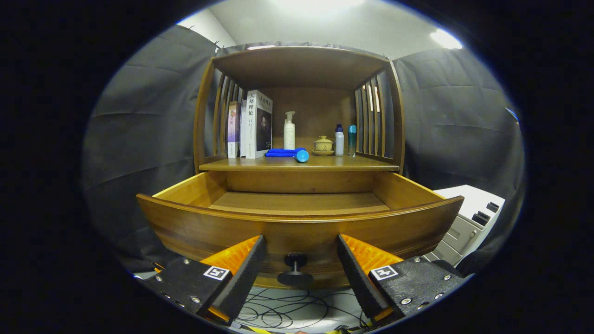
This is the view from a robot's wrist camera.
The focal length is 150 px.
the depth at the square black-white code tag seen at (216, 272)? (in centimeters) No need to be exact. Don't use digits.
Six centimetres

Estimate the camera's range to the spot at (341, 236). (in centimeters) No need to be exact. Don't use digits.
Thirteen centimetres

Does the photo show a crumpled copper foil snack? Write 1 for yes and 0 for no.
0

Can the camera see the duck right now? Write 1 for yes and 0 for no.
0

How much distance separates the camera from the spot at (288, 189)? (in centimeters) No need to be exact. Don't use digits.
Forty-five centimetres

